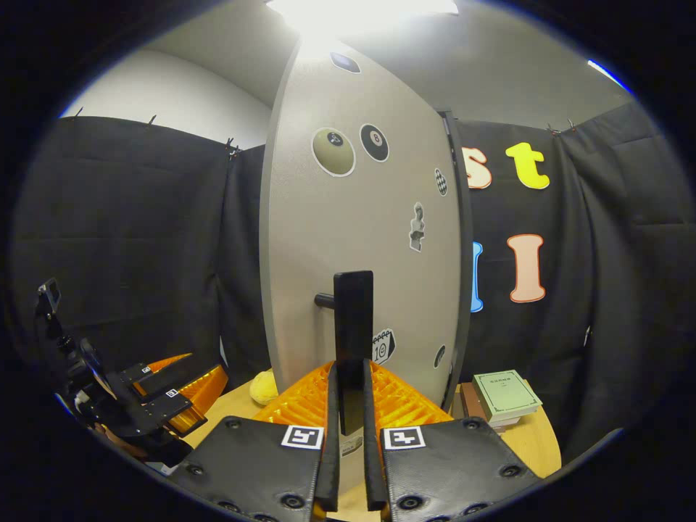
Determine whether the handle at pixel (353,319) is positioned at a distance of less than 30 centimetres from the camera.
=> Yes.
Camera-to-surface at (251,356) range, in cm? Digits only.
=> 100.5
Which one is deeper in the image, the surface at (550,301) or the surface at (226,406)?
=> surface at (550,301)
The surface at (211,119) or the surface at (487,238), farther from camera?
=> surface at (211,119)
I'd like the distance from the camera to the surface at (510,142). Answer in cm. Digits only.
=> 73.7
